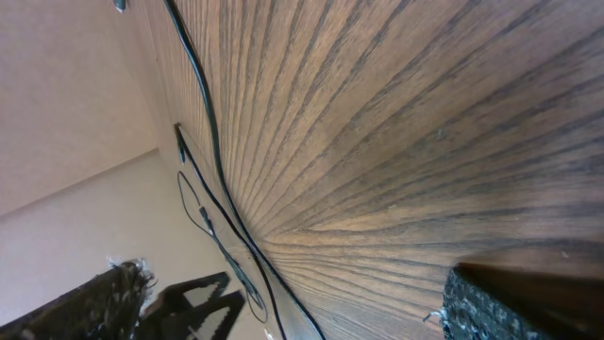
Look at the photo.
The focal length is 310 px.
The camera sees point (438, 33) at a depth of 6.3 cm.
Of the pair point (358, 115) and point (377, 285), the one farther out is point (377, 285).
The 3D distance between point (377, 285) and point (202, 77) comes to 16.5 cm.
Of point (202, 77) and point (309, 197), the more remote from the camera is point (202, 77).
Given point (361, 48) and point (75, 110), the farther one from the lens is point (75, 110).
